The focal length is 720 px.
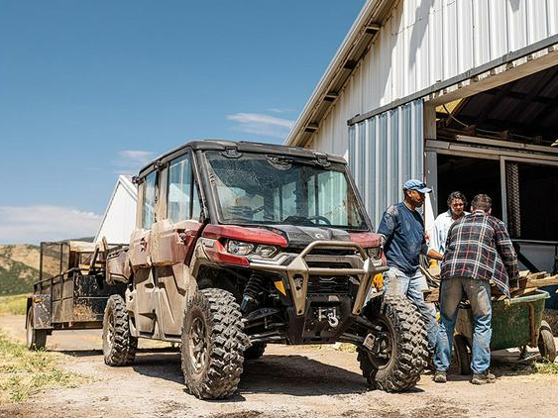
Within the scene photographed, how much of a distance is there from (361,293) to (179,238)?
1.94 m

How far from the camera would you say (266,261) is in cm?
636

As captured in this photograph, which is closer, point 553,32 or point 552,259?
point 553,32

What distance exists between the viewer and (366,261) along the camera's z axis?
6.71 meters

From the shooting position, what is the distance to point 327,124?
48.1 feet

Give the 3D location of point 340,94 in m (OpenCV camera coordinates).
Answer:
(1.19, -2.21, 13.90)

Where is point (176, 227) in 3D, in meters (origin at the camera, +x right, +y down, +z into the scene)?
(-1.05, 0.19, 7.41)

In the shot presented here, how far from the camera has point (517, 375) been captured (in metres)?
8.05

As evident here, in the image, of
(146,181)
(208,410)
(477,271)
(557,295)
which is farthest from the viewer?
(557,295)

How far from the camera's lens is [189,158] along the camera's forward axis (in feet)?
24.5

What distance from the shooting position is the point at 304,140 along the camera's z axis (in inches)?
615

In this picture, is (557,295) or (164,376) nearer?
(164,376)

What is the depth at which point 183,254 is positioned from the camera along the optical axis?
23.7 feet

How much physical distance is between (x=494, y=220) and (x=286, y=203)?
2339 mm

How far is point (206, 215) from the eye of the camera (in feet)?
22.5

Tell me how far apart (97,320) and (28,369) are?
2.58 meters

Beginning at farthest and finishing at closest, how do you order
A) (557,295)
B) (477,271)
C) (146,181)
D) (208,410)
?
(557,295)
(146,181)
(477,271)
(208,410)

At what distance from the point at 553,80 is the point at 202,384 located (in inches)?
399

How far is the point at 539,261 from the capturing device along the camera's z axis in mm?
13195

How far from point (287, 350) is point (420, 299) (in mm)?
3982

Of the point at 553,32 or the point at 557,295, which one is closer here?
the point at 553,32

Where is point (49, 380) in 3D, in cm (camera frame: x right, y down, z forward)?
(-251, 188, 790)

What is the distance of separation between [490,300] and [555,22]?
352 centimetres
